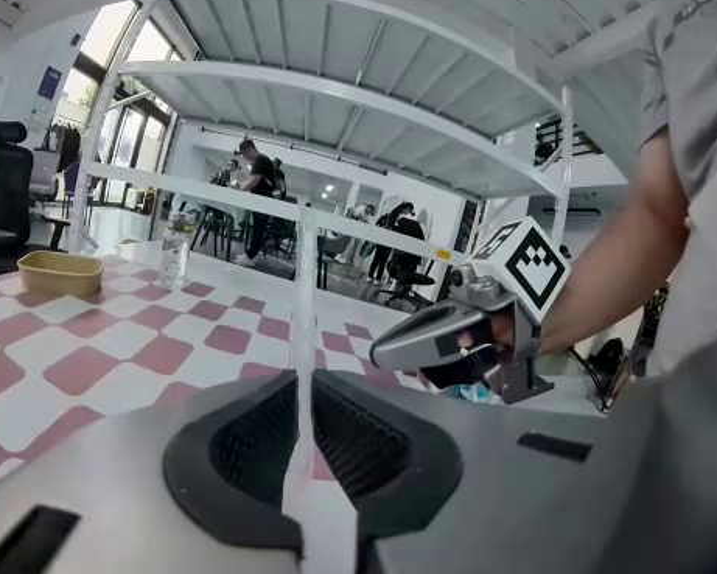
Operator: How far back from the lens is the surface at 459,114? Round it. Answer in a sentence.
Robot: Measured from the camera, the surface at 459,114 is 116 cm away.
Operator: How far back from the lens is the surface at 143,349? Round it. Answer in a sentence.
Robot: Measured from the camera, the surface at 143,349 is 23 cm away.
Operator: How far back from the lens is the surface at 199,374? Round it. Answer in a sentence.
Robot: Measured from the camera, the surface at 199,374 is 25 cm away.
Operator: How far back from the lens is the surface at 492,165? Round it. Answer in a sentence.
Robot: Measured from the camera, the surface at 492,165 is 86 cm away.
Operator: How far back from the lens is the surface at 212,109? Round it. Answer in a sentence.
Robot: Measured from the camera, the surface at 212,109 is 82 cm away.
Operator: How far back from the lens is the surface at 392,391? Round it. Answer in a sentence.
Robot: Measured from the camera, the surface at 392,391 is 9 cm away.
